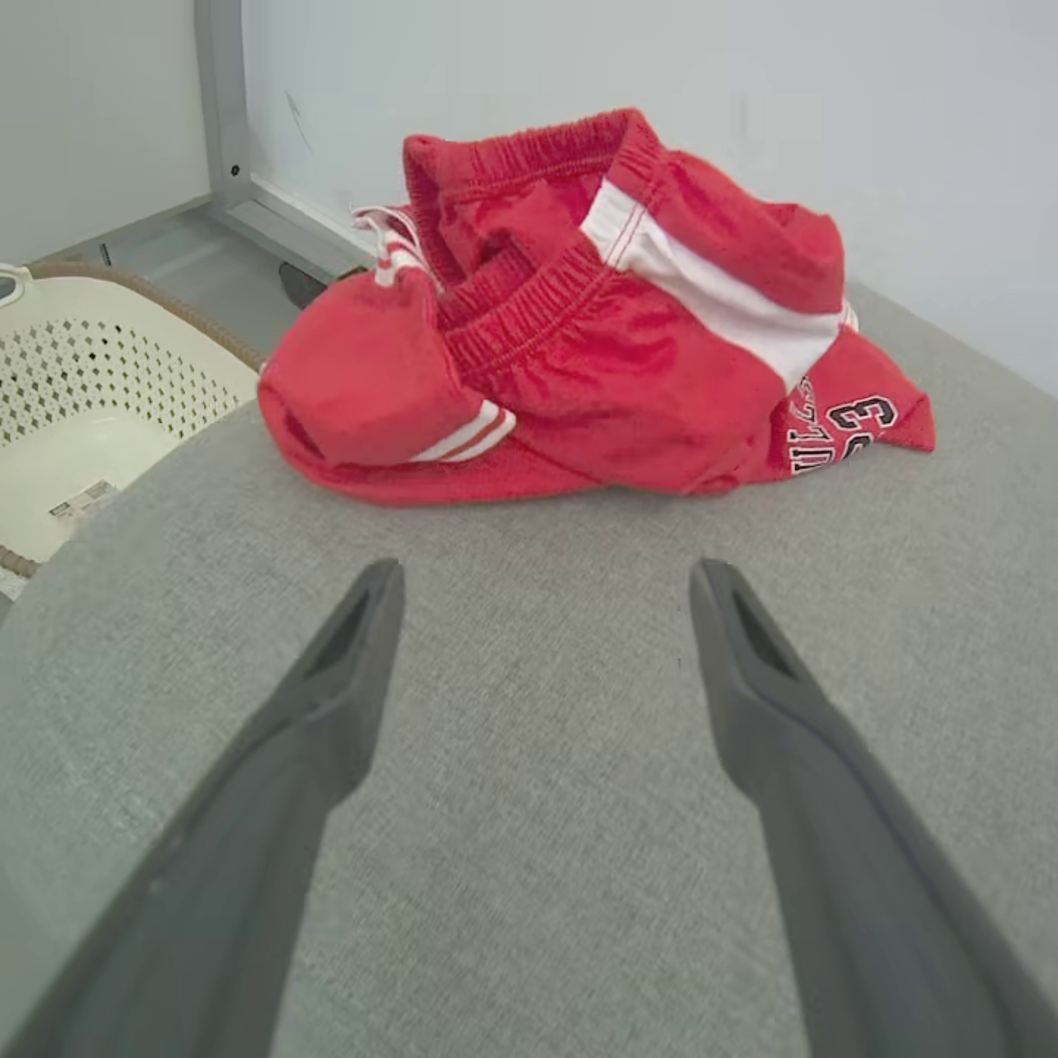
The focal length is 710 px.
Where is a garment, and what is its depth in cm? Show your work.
Position in the image: (600, 340)
Opposite edges: (585, 118), (599, 486)
Apparent size = √((599 − 585)² + (486 − 118)²) = 368 px
Actual size ≈ 11.2 cm
Depth = focal length × actual size / apparent size = 710 × 11.2 / 368 = 21.6 cm
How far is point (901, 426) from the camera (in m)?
0.31
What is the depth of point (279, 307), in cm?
83.0
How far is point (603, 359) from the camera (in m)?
0.23
